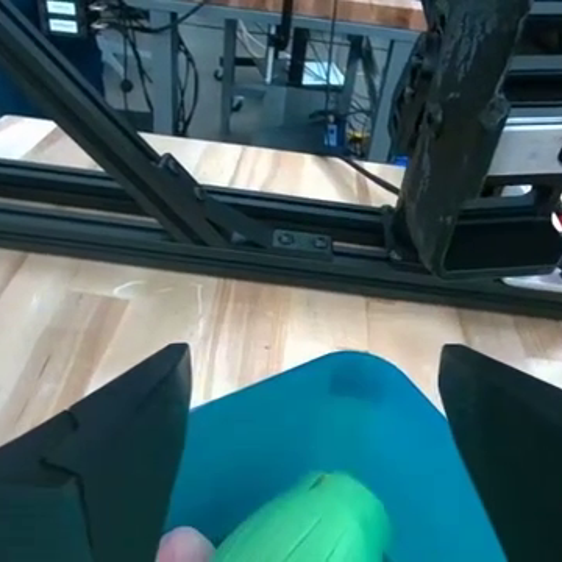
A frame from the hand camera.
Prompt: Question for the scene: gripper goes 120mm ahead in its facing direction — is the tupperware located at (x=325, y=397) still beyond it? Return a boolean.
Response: false

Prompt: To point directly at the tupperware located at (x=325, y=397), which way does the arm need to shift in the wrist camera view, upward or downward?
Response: down

